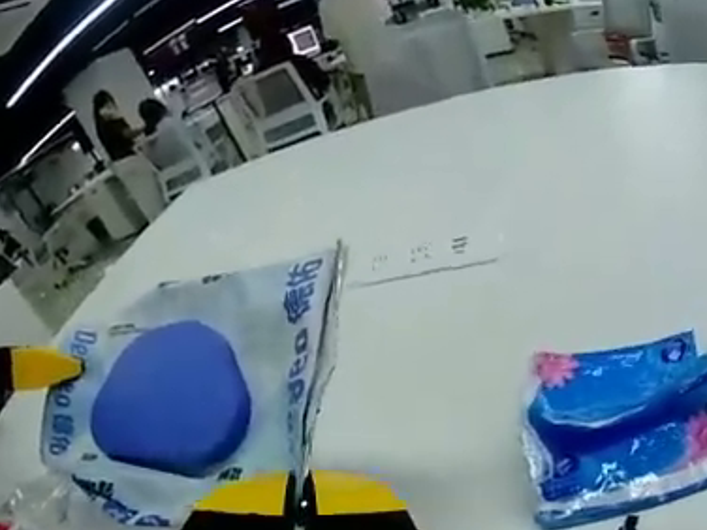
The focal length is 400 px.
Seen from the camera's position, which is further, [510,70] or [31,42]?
[510,70]

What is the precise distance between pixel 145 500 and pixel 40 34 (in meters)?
4.95

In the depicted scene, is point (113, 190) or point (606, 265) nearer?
point (606, 265)

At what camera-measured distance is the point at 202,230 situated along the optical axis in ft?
2.32

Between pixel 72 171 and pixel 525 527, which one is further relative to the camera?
pixel 72 171

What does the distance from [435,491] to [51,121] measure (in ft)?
20.11

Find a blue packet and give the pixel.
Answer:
[627, 427]

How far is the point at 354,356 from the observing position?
31.4 centimetres

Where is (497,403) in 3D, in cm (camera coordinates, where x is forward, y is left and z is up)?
(23.3, -9.5, -8.6)

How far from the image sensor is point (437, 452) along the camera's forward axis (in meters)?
0.22

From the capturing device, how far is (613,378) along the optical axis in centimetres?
20.5

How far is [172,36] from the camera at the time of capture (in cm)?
278.5

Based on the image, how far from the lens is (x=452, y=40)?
4.172ft

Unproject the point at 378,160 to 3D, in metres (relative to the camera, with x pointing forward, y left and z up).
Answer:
(0.652, -0.046, 0.175)

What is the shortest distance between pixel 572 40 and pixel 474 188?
2.65 metres

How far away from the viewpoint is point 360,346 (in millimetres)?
320

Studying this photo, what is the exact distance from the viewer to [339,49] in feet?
8.10

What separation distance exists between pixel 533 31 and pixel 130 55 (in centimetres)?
510.9
